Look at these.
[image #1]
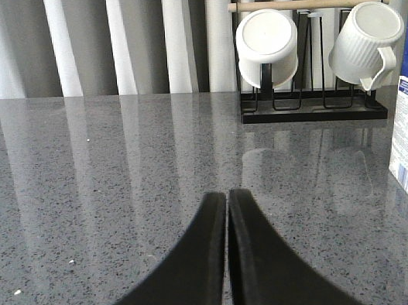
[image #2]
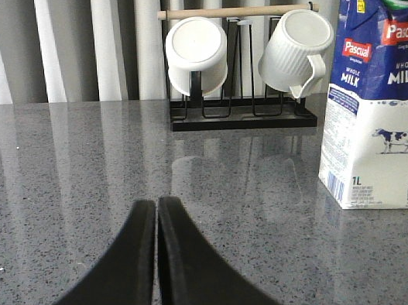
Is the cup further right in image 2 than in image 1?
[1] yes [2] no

[2] no

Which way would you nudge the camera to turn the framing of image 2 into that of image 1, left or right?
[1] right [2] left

[2] left

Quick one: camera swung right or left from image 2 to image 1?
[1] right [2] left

[2] left

